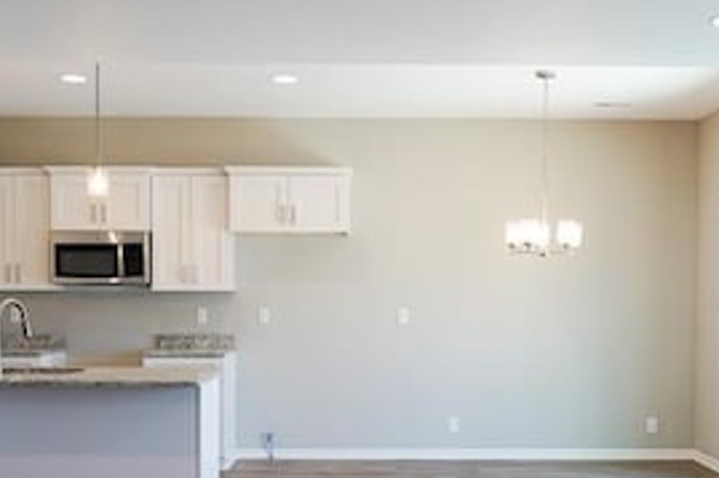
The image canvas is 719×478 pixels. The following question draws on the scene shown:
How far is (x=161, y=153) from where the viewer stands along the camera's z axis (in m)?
7.59

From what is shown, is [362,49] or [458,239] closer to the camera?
[362,49]

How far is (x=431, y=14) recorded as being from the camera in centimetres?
373

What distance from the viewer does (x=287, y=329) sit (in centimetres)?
750

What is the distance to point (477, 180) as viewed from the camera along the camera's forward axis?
7559 mm

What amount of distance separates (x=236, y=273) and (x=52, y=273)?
142cm

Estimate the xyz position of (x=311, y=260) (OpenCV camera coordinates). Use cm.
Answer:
(-39, 19, 753)

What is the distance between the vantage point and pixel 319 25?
12.8 feet

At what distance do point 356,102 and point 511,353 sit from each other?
2369 mm

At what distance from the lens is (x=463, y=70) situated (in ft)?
19.4

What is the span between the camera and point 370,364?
295 inches

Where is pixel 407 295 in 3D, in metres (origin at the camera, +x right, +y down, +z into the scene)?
(0.40, 0.47, 7.51)

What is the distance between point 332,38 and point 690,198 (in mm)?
4520

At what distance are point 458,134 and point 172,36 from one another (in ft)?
12.8

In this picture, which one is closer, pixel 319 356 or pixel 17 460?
pixel 17 460

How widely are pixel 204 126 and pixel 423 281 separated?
218 centimetres

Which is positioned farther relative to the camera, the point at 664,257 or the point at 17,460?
the point at 664,257

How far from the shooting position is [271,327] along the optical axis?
24.6ft

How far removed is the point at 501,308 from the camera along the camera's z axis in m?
7.50

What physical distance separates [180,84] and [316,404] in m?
2.76

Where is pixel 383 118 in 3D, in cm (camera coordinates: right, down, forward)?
(20, -95, 756)
